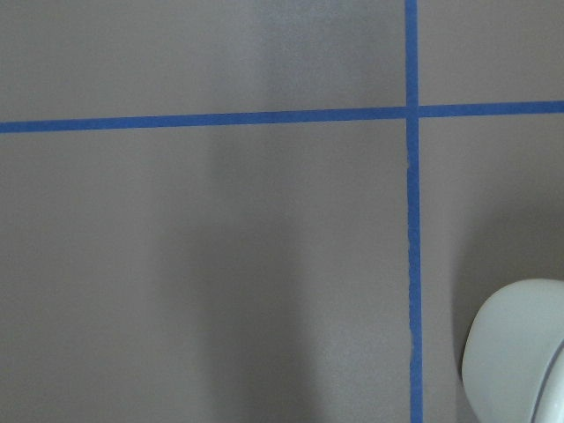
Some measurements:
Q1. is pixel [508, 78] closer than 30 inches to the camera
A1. Yes

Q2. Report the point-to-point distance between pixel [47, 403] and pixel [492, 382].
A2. Around 14.7 inches, point to point.

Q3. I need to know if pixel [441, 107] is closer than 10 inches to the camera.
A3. No

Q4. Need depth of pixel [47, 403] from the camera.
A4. I'd say 14.6 inches.

